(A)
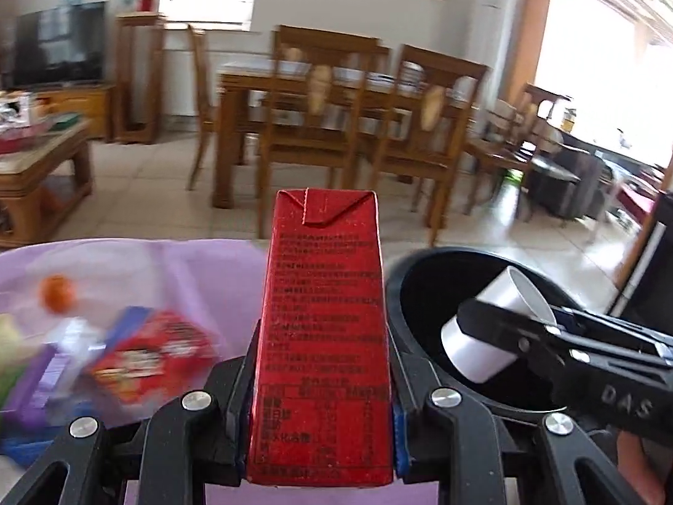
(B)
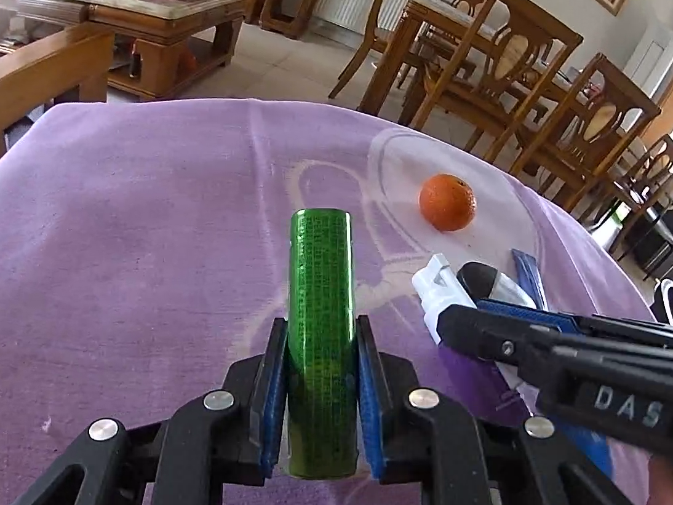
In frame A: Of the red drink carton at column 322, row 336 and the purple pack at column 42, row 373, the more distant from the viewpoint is the purple pack.
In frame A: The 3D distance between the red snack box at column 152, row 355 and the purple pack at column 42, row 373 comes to 3.4 inches.
